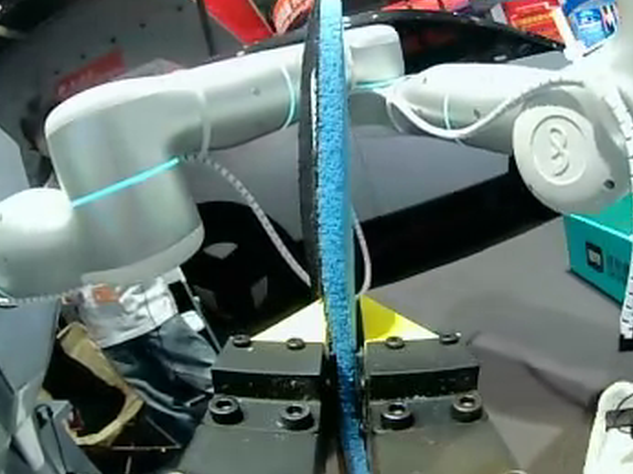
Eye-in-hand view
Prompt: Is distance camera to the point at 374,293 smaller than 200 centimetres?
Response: yes

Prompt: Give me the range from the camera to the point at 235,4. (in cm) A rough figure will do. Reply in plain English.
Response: In camera coordinates, the point at 235,4 has a depth of 618 centimetres.

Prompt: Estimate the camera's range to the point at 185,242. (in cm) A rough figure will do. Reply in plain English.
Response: The estimated depth of the point at 185,242 from the camera is 36 centimetres.

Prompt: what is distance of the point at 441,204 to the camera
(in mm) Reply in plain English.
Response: The distance between the lens and the point at 441,204 is 2670 millimetres.

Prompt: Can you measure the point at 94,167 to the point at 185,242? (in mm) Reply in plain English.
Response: The straight-line distance between the point at 94,167 and the point at 185,242 is 112 millimetres.

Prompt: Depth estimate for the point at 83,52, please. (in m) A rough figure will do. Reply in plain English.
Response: The point at 83,52 sits 5.68 metres from the camera.

